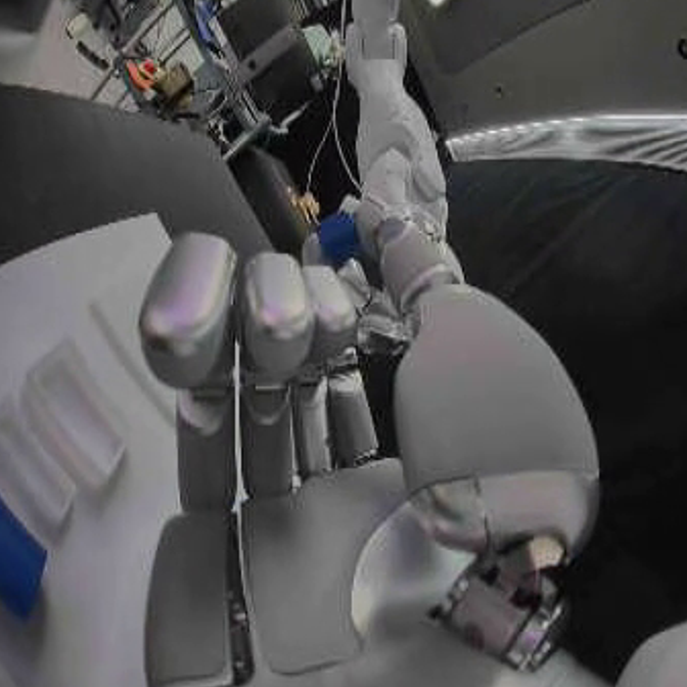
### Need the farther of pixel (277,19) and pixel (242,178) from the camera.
Pixel (242,178)

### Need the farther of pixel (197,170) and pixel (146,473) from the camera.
Pixel (197,170)

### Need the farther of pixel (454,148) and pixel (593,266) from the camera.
Pixel (454,148)

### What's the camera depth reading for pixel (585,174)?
40.6 inches

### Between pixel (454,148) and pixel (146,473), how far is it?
116.5 inches

